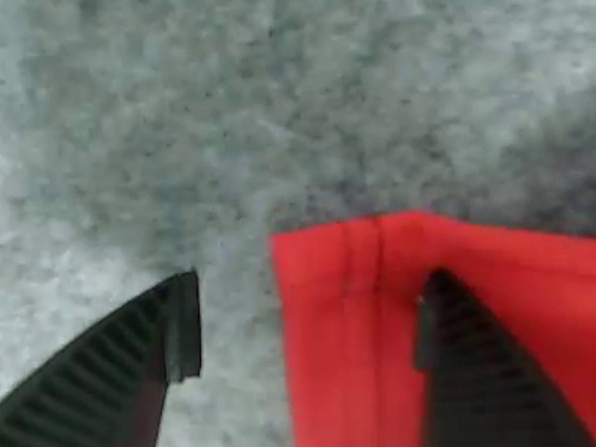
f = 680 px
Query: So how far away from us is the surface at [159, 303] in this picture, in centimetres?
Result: Its depth is about 11.6 centimetres.
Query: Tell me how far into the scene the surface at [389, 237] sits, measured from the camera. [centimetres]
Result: Around 12.2 centimetres.
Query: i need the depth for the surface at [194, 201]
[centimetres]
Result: Looks like 12.3 centimetres.
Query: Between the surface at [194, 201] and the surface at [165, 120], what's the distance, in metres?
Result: Looks like 0.016 metres.
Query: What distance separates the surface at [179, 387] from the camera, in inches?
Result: I'd estimate 5.4 inches.
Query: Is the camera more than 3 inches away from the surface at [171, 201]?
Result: Yes
